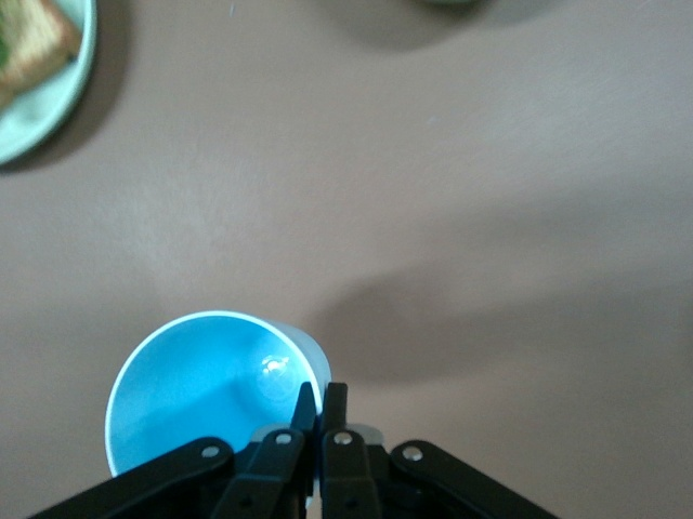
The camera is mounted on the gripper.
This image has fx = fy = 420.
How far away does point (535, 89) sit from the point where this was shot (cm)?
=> 26.1 centimetres.
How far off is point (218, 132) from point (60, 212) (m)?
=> 0.123 metres.
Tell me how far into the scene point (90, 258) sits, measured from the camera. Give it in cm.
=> 28.6 centimetres.
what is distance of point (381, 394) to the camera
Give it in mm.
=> 289 millimetres.
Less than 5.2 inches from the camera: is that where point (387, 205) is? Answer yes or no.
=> No.
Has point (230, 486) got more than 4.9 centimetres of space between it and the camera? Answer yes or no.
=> Yes.
